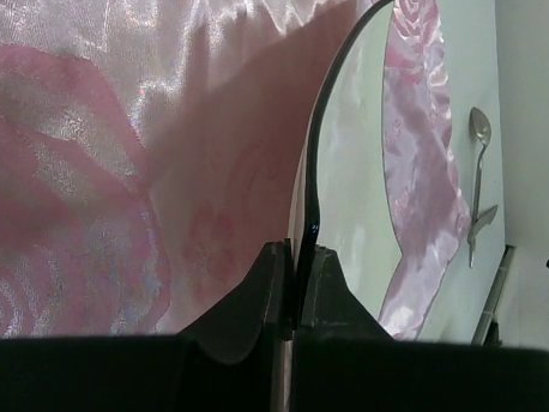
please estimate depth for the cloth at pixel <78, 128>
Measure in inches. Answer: 6.0
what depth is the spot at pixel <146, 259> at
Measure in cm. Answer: 17.8
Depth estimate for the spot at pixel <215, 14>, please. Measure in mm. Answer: 193
